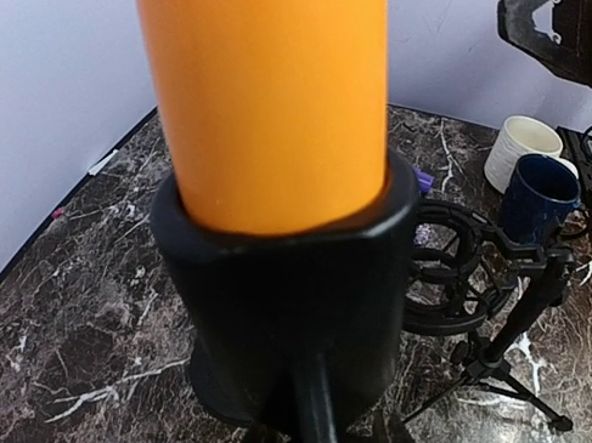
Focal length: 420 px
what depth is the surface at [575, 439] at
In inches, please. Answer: ~11.6in
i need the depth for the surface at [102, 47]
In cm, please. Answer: ~54.4cm
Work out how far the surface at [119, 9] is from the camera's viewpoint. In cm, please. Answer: ~55.0cm
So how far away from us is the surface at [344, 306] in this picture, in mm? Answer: ~66mm
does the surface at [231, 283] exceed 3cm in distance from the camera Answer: yes
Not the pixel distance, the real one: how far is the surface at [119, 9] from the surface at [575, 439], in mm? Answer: ~801mm
